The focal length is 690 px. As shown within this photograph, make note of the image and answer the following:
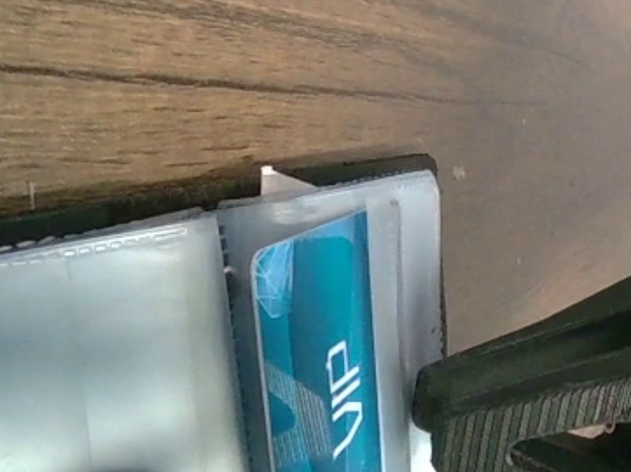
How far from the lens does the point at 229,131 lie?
0.118 m

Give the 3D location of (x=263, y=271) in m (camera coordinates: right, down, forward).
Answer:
(-0.008, 0.006, 0.105)

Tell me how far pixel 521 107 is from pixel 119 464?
198mm

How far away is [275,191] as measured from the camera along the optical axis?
121 millimetres

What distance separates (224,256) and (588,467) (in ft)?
0.333

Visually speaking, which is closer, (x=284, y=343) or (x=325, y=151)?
(x=284, y=343)

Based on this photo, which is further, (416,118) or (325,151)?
(416,118)

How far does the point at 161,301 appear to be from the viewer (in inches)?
3.64

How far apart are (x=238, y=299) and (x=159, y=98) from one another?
3.2 centimetres

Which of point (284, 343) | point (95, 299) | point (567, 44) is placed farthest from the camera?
point (567, 44)

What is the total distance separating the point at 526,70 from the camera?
245mm

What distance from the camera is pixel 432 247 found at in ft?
0.521

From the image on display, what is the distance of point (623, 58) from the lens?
0.381 m

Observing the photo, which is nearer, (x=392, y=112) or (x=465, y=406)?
(x=465, y=406)

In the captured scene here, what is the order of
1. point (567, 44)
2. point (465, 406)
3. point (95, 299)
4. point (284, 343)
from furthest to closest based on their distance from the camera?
1. point (567, 44)
2. point (465, 406)
3. point (284, 343)
4. point (95, 299)

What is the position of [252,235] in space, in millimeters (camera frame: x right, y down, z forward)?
(-10, 0, 107)

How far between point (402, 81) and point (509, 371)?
73 mm

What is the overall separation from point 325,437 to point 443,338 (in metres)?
0.062

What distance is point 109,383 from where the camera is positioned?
0.280 feet

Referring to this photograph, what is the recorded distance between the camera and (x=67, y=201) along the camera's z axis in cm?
9.2

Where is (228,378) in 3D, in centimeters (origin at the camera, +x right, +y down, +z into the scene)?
(-1.3, 2.2, 10.4)

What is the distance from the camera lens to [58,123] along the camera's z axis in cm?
9.1

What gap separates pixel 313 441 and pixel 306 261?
0.102ft
